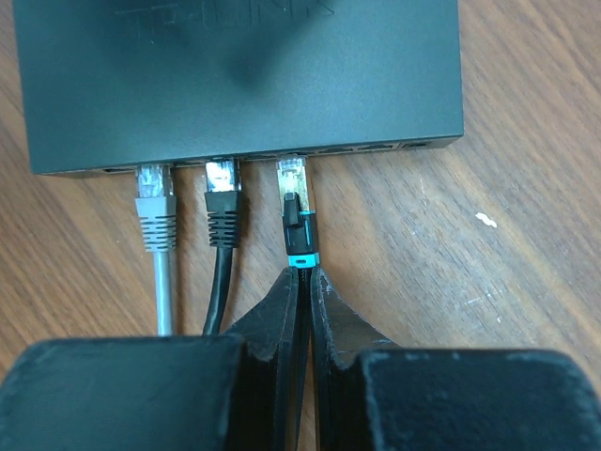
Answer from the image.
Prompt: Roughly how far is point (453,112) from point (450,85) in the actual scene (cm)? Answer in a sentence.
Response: As the crow flies, point (453,112) to point (450,85) is 0.9 cm.

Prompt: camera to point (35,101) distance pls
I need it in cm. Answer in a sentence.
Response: Seen from the camera, point (35,101) lies at a depth of 13.6 cm.

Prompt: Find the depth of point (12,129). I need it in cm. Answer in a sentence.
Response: The distance from the camera to point (12,129) is 16.5 cm.

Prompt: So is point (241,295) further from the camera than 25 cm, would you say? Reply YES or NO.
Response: NO

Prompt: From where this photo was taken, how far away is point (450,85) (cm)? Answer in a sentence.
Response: The z-distance from the camera to point (450,85) is 11.9 cm.

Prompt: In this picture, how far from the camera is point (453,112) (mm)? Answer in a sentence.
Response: The depth of point (453,112) is 120 mm.

